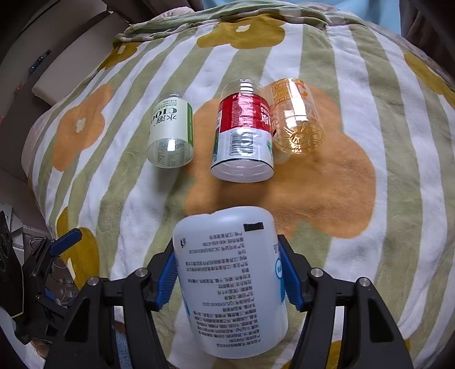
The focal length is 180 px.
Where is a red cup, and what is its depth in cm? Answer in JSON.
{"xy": [243, 133], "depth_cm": 16.0}
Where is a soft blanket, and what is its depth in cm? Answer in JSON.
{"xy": [355, 94], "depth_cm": 18.9}
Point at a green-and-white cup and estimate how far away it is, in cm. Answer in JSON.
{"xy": [171, 133], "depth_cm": 18.5}
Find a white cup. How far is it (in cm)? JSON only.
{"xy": [230, 281], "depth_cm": 7.0}
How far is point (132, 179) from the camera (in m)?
0.252
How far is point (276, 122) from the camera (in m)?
0.167
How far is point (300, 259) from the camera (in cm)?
8.3
